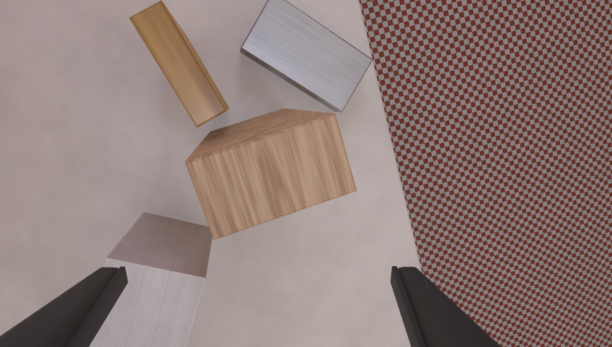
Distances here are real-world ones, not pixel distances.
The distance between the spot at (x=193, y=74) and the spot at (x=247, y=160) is 5.7 cm.
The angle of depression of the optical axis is 76°.
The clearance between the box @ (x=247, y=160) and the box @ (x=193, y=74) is 0.8 cm.
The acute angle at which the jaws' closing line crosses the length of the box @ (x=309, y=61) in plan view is 31°.
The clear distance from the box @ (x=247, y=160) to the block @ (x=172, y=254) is 3.9 cm.
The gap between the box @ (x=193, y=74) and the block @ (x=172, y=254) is 7.0 cm.
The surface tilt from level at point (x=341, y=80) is 0°.
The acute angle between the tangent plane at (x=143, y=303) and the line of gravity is 90°.
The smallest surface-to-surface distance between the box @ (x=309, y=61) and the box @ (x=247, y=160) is 1.6 cm.
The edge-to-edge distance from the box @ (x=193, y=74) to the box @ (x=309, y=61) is 2.4 cm.
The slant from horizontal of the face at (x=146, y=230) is 90°.
